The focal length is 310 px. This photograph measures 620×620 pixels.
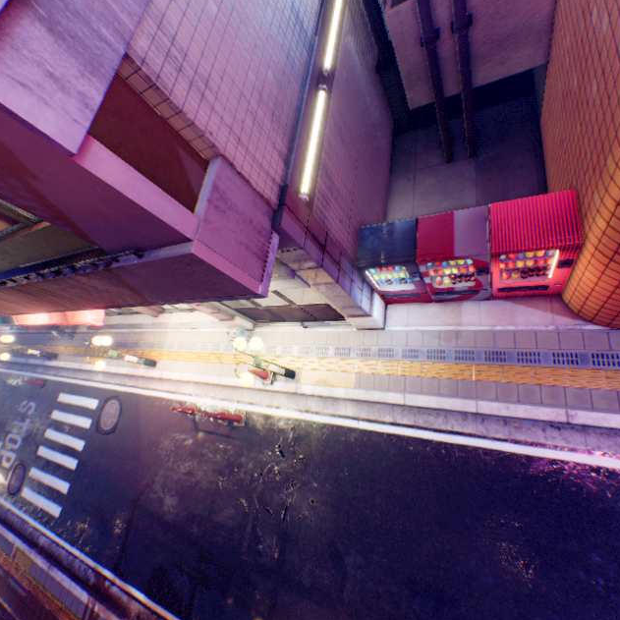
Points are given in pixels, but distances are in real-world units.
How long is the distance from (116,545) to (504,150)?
1537 cm

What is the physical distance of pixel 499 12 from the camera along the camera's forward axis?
557 cm

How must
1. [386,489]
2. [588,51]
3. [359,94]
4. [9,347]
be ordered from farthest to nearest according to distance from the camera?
1. [9,347]
2. [359,94]
3. [386,489]
4. [588,51]

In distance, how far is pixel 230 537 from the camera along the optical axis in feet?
25.7

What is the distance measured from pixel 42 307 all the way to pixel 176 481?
19.8 ft

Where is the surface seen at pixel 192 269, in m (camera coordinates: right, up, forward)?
(-1.29, 0.44, 3.43)

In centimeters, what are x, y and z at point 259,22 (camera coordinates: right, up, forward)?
(-64, 367, 401)

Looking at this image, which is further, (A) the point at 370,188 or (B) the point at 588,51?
(A) the point at 370,188

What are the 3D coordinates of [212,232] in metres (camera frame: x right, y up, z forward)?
(-1.00, 0.80, 3.25)

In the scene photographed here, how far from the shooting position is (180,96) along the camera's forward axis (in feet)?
9.54

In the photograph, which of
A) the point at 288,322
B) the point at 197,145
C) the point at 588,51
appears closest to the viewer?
the point at 197,145

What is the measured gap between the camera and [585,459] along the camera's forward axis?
5.27m

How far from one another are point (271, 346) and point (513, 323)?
589 cm

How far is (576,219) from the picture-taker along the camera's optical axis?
178 inches

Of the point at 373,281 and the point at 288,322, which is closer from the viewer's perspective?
the point at 373,281

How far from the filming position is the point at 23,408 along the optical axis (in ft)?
50.2

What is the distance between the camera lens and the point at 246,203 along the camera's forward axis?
3.72 metres

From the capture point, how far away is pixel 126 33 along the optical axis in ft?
8.10

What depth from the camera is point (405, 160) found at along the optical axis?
9.01m

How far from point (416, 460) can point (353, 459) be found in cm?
138

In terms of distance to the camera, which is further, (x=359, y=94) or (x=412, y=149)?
(x=412, y=149)

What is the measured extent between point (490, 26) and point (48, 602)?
1868 cm

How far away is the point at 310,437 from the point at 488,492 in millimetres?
3803
